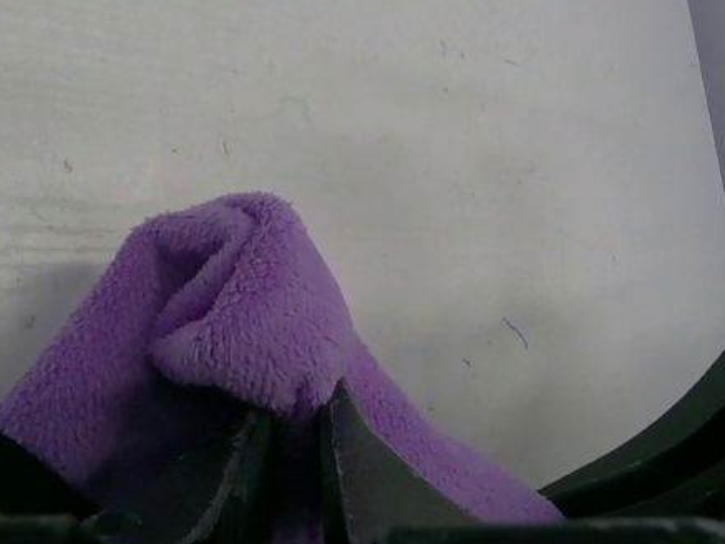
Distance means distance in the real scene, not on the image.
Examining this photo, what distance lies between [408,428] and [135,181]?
0.316 feet

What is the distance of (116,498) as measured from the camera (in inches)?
4.60

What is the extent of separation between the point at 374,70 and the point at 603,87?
24.4 centimetres

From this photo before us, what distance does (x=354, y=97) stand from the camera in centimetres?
24.4

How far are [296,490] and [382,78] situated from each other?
18.4 cm

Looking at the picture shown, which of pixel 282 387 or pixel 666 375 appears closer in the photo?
pixel 282 387

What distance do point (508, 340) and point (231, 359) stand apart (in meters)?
0.21

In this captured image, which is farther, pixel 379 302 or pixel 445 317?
pixel 445 317

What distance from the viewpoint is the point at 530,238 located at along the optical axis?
0.33m

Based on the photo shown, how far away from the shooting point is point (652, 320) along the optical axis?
439 mm

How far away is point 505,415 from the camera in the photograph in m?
0.29

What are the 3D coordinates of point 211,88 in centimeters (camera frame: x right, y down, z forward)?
(-4.6, -5.5, 19.5)

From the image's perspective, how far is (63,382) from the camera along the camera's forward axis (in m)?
0.12

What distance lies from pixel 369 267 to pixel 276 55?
0.08m

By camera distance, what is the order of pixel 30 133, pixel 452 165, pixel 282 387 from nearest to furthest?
pixel 282 387, pixel 30 133, pixel 452 165

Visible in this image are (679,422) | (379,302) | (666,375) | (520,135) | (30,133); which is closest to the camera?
(30,133)

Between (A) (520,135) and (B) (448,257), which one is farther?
(A) (520,135)

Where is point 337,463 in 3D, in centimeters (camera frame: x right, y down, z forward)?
(-0.4, 2.8, 9.4)

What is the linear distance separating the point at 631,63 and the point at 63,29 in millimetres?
438

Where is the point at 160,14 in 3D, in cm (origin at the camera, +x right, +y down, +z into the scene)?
(-5.9, -7.4, 18.5)

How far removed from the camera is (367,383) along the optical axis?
0.14 metres

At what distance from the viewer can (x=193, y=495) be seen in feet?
0.27

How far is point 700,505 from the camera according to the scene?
158 millimetres
